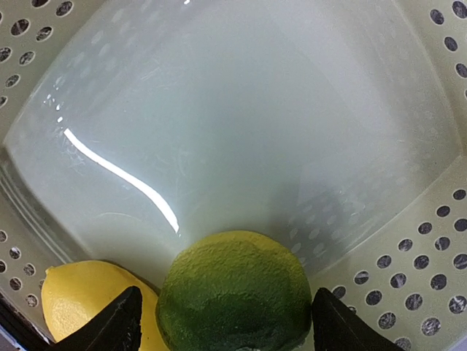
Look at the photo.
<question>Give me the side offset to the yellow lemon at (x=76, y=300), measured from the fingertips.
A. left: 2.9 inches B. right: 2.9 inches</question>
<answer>A</answer>
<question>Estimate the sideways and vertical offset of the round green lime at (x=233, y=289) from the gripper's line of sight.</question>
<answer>Right: 0.1 inches, up: 0.6 inches</answer>
